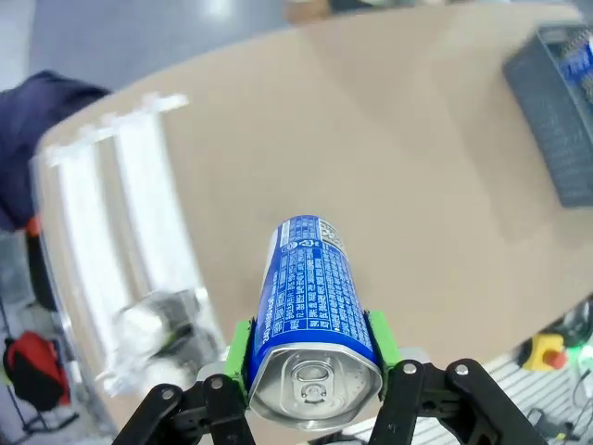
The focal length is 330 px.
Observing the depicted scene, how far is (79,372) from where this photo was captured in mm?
1236

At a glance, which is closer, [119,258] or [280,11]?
[119,258]

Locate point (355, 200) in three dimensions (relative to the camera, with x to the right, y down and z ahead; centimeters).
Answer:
(6.9, -5.2, 44.2)

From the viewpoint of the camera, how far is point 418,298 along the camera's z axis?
1.439 ft

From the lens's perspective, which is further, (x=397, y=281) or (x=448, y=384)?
(x=397, y=281)

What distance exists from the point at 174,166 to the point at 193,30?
1.24 m

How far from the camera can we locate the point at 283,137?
44.3cm

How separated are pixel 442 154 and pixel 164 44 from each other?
1398 millimetres

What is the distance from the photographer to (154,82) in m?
0.44

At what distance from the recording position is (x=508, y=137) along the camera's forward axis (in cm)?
45.2

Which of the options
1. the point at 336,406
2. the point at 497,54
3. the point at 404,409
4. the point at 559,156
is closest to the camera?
the point at 404,409

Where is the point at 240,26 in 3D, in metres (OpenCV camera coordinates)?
(-0.281, -0.951, 1.268)

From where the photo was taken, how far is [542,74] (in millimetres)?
365

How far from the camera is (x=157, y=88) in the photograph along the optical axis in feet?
1.45

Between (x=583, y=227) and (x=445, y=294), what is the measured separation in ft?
1.03

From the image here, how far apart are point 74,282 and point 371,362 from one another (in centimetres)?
49.1

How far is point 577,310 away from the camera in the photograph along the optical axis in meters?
0.58

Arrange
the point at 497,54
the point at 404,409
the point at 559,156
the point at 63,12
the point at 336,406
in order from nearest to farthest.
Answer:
1. the point at 404,409
2. the point at 336,406
3. the point at 559,156
4. the point at 497,54
5. the point at 63,12

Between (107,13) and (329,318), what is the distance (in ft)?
6.36

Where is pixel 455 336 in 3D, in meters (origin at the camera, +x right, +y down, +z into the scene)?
(0.220, 0.140, 0.438)

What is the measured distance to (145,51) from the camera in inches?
49.53

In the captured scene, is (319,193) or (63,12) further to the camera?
(63,12)

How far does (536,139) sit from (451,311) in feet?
1.07
